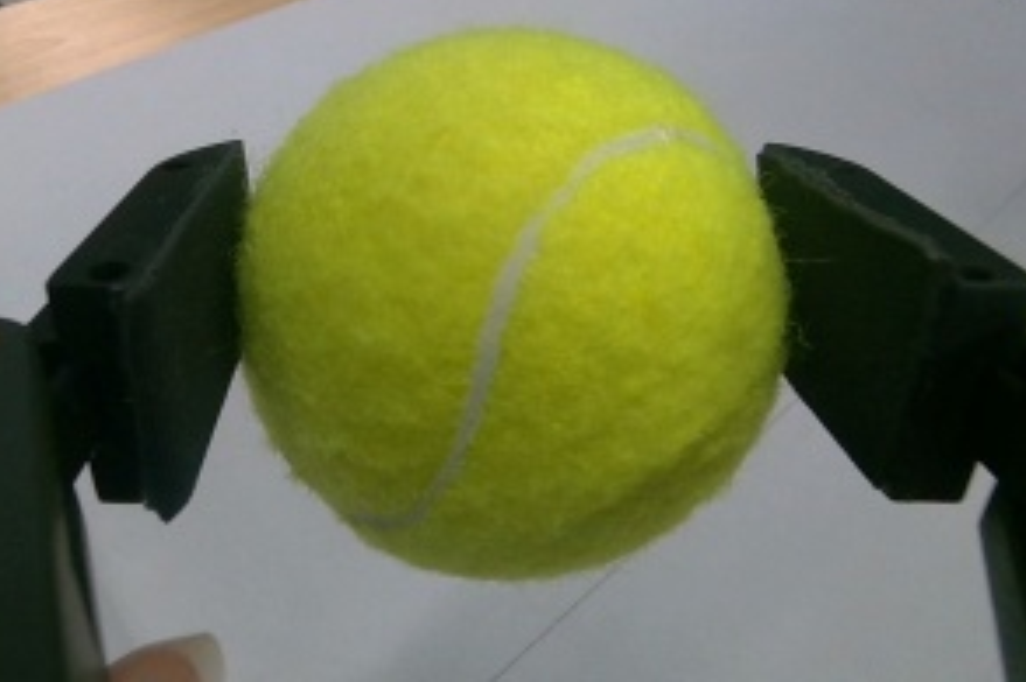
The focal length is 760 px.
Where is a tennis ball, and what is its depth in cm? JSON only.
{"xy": [516, 288], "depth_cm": 7.7}
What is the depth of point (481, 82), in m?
0.087
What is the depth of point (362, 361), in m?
0.083
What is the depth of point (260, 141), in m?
0.332
